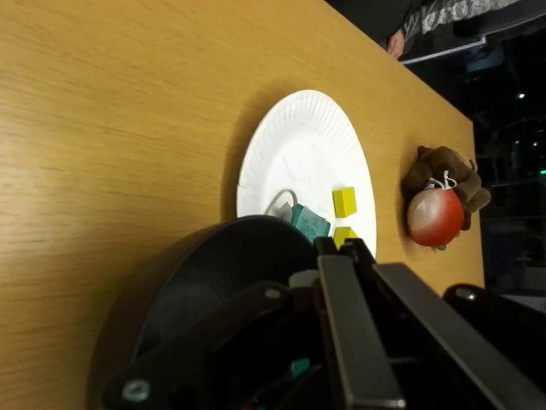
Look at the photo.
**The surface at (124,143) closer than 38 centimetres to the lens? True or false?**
true

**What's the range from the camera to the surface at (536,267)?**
Close to 340.7 centimetres.

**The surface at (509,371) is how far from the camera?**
Somewhere near 8.1 centimetres.

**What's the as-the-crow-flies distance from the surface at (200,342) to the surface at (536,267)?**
Estimated: 397.2 centimetres.

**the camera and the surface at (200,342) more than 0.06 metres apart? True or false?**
true

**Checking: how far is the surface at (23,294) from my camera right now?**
18.1 centimetres, roughly.

